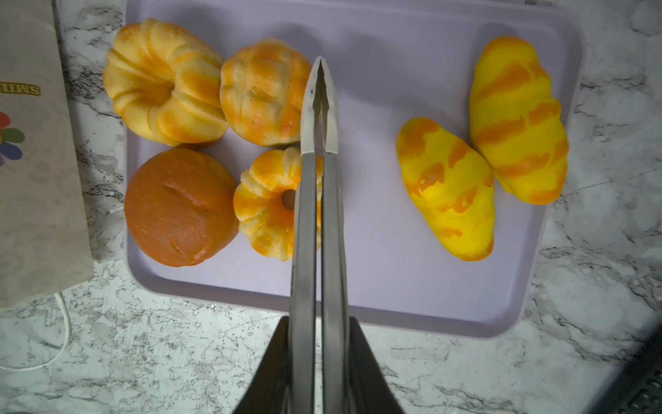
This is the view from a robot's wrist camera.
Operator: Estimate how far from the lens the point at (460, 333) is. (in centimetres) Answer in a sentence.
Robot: The camera is separated from the point at (460, 333) by 22.2 centimetres.
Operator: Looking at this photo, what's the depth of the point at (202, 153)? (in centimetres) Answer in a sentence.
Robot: In this image, the depth of the point at (202, 153) is roughly 20.0 centimetres.
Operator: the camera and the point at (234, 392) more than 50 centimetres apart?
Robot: no
